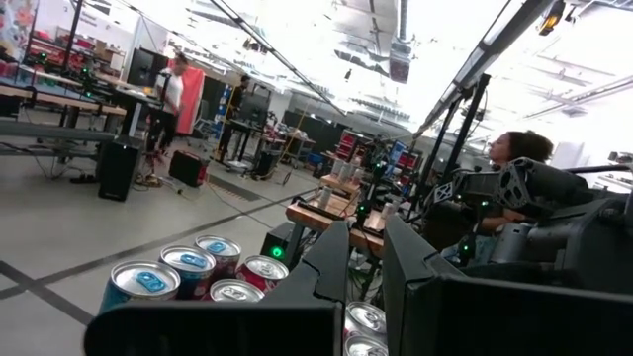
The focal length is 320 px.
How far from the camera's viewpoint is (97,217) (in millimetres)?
2712

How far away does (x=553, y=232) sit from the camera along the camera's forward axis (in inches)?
10.66

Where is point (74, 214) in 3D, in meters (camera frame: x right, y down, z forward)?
(-2.002, 0.274, 2.605)

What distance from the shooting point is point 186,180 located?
4.472 meters

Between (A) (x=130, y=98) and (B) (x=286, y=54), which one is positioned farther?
(B) (x=286, y=54)

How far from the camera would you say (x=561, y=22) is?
3.000 meters

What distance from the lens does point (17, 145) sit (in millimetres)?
3054

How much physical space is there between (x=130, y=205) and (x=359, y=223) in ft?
8.121

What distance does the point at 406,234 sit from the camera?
91mm

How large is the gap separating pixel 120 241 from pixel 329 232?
286.4 cm

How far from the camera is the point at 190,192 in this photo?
4.111 metres

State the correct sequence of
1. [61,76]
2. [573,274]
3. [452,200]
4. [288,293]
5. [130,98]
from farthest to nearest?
[130,98]
[61,76]
[452,200]
[573,274]
[288,293]

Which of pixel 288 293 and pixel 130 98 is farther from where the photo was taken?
pixel 130 98

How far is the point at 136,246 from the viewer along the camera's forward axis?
2489mm

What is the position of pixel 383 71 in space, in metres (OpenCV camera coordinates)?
(1.063, -1.791, 5.252)

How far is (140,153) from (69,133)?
645 mm

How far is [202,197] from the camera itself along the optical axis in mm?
4101

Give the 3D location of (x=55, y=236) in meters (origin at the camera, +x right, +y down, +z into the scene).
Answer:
(-1.838, 0.393, 2.219)

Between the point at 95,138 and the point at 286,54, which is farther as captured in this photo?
the point at 286,54

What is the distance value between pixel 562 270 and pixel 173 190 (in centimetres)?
422.9

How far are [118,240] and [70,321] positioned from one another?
0.971 m

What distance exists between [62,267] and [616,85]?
5.400 m

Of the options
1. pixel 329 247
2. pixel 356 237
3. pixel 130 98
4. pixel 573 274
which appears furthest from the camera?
pixel 130 98
